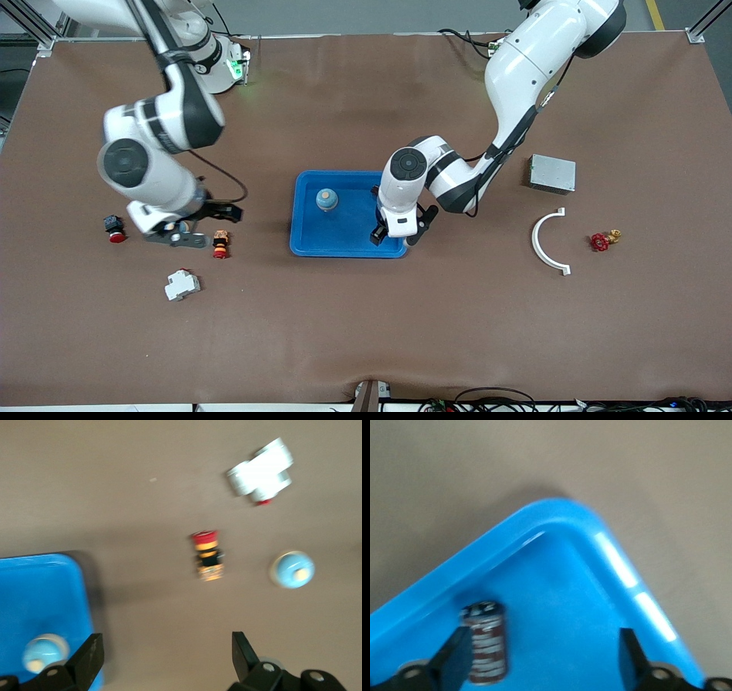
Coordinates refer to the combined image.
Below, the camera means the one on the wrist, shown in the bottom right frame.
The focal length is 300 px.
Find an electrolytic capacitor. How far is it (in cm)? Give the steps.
Pixel: (486, 642)
Edges: (481, 602), (490, 684)
Size in pixels = sqrt((490 - 481)^2 + (684 - 602)^2) = 82 px
Actual size: about 4.9 cm
Depth = focal length * actual size / size in pixels = 300 * 4.9 / 82 = 17.9 cm
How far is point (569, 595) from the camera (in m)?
0.210
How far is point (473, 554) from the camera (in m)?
0.167
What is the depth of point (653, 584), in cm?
22.1
